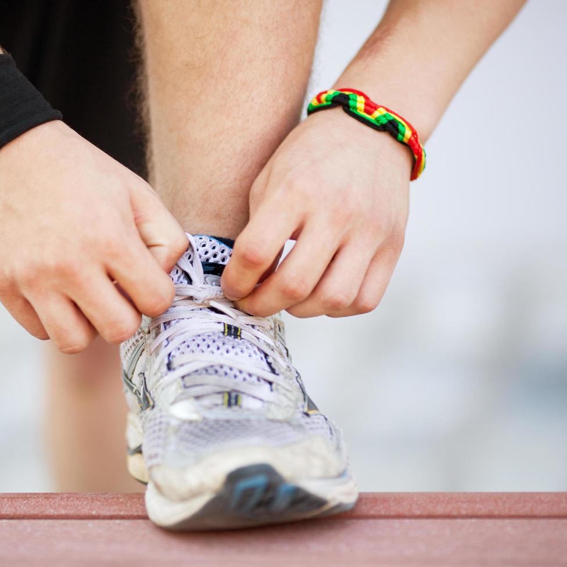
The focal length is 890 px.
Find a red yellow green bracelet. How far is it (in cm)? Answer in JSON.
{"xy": [374, 119], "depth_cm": 54.4}
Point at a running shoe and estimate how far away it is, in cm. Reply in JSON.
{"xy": [226, 412], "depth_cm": 46.1}
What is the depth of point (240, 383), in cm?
48.1
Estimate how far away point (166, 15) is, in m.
0.574
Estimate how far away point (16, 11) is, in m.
0.735
